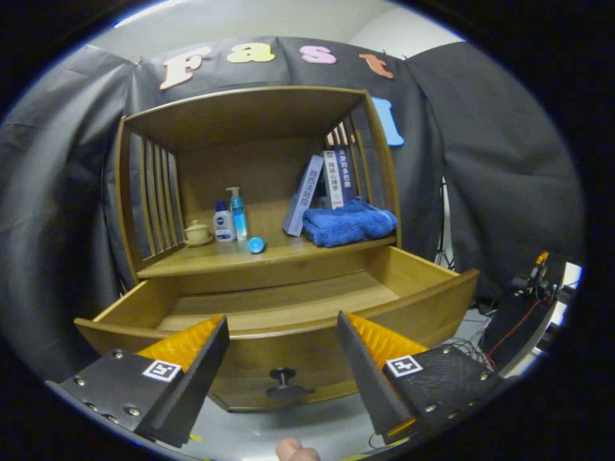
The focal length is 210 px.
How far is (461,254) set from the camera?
1020mm

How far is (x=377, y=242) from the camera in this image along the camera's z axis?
1.288ft

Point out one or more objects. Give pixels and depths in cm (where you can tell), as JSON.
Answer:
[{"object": "small ceramic cup", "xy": [197, 232], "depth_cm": 55.3}, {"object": "dark knob", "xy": [284, 373]}, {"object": "countertop", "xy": [228, 255]}, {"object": "blue pump bottle", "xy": [237, 214], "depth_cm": 60.8}, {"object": "folded blue towel", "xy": [348, 223], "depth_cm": 37.8}]

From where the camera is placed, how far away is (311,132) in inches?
26.21

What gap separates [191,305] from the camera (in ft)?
1.26

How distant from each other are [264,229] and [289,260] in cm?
37.1

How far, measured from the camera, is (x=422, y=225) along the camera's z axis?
3.122 feet

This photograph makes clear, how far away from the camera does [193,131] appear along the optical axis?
45.2cm

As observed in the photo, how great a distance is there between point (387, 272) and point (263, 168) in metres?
0.54

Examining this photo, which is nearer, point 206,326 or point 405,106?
point 206,326

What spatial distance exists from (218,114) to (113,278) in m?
0.71

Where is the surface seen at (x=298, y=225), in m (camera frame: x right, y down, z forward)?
(-0.022, -0.017, 0.556)

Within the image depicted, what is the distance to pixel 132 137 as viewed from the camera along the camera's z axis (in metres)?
0.55

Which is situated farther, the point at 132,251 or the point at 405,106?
the point at 405,106

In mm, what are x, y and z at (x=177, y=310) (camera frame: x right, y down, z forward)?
(-276, 199, 358)

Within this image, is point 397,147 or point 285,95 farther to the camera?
point 397,147

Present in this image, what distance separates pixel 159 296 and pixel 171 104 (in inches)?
18.38

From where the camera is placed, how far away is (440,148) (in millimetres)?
924
